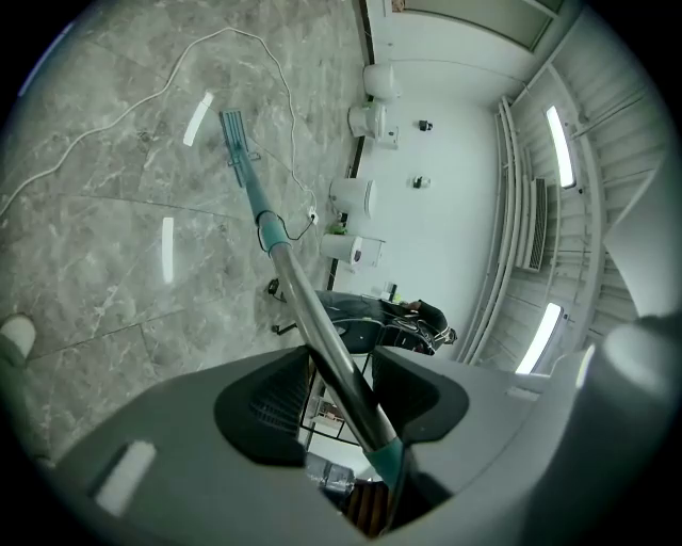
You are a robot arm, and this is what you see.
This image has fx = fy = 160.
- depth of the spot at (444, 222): 2.14 m
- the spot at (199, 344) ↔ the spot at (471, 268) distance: 3.15 m
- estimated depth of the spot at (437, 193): 2.11 m
